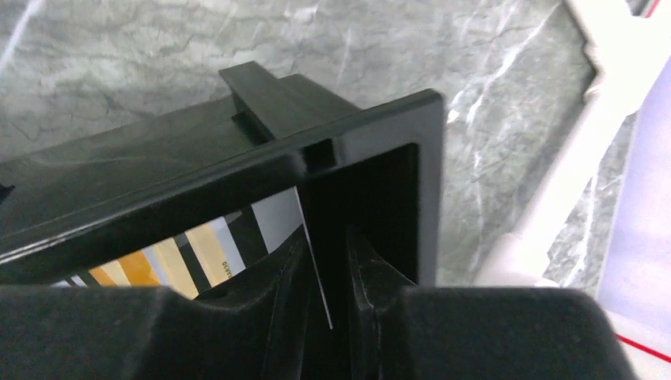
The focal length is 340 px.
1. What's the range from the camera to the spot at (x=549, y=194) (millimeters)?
Close to 228 mm.
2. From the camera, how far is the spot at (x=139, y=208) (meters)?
Roughly 0.061 m.
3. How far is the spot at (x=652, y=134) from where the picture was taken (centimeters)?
About 32.6 cm from the camera.
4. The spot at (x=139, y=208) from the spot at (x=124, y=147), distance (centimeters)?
6.3 cm or so.
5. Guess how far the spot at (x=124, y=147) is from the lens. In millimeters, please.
Roughly 111 mm.
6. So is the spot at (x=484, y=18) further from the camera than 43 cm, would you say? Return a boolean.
False
